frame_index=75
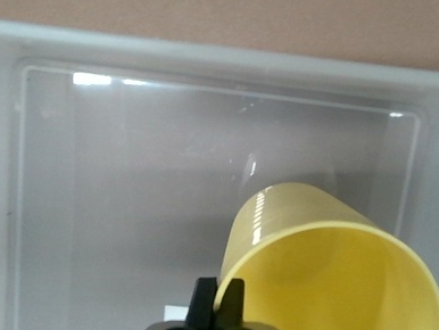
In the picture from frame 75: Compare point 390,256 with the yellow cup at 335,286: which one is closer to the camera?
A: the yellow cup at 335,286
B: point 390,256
B
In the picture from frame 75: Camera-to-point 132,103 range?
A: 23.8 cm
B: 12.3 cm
A
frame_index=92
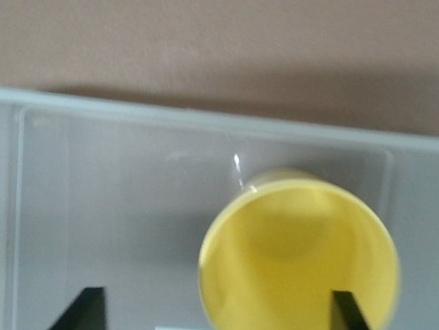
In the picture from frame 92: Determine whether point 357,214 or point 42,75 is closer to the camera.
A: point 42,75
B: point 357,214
B
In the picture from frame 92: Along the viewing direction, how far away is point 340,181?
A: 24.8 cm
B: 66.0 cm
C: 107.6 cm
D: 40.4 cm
A
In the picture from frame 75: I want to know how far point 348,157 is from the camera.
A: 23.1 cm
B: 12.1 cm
A
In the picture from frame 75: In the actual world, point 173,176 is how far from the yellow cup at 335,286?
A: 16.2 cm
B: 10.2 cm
B
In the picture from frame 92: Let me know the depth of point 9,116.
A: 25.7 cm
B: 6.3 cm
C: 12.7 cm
A
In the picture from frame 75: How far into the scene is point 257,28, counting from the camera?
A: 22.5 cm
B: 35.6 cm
A
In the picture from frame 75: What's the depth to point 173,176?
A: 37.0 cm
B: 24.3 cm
B
